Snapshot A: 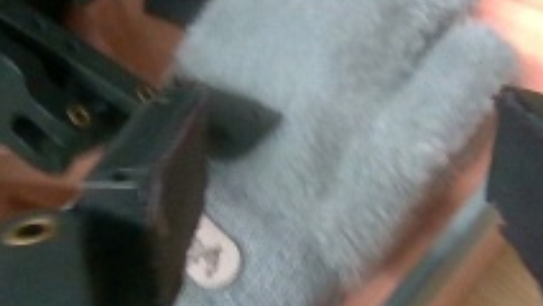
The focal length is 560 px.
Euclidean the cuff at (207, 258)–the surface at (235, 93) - 5.7cm.
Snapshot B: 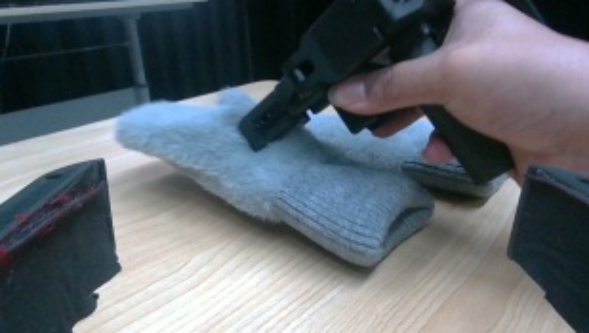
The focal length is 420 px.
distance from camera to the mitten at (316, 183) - 23.4cm.
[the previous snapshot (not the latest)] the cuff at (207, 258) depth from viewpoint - 18.7cm.
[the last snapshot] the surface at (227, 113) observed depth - 28.8cm.
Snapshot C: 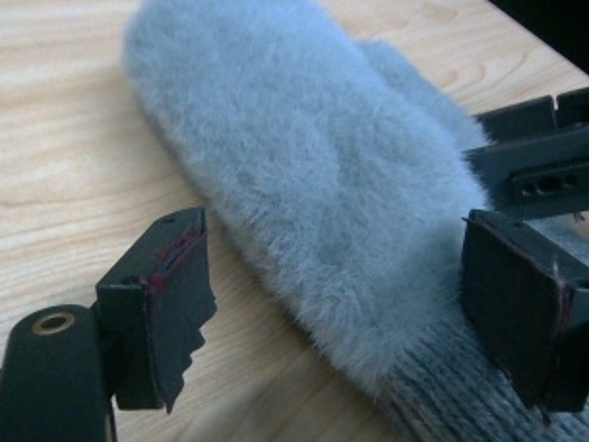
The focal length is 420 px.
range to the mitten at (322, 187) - 10.4cm.
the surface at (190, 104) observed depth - 11.6cm.
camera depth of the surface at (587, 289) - 6.3cm.
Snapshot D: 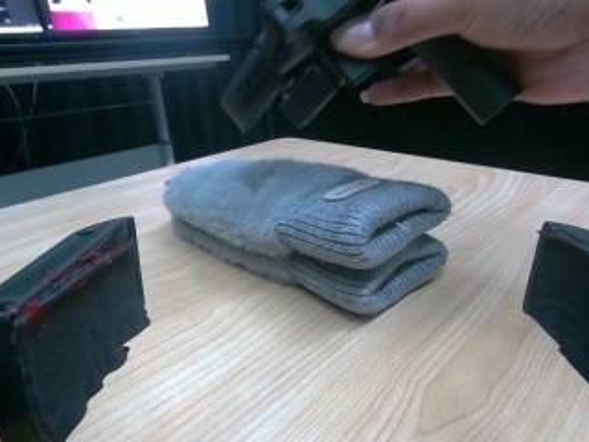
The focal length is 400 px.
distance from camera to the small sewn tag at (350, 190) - 22.1cm.
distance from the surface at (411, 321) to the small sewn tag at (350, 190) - 7.9cm.
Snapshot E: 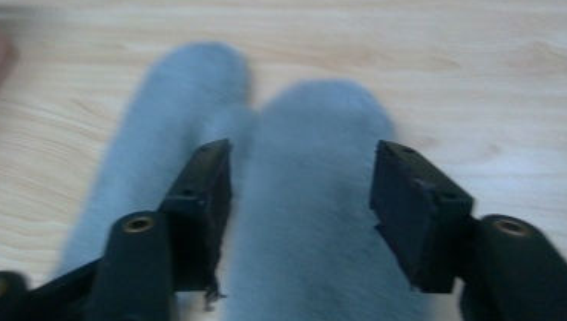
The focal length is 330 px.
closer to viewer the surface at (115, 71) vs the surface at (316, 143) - The surface at (316, 143).
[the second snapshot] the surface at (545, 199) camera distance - 8.6cm.
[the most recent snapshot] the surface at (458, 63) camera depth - 22.0cm.
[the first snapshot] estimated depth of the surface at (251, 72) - 19.5cm.
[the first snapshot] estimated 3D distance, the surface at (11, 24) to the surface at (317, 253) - 11.5cm.
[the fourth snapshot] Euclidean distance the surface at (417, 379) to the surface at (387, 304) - 5.0cm.
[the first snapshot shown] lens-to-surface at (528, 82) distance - 23.0cm.
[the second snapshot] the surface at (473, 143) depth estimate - 20.3cm.
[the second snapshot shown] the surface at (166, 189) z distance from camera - 32.3cm.
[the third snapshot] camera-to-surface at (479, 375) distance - 8.7cm.
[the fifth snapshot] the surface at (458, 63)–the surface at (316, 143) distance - 11.3cm.
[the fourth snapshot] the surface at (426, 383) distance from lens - 17.6cm.
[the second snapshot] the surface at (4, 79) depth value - 150.6cm.
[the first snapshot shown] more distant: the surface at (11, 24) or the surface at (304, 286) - The surface at (304, 286).
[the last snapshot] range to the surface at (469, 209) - 7.2cm.
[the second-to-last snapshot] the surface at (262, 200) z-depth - 25.1cm.
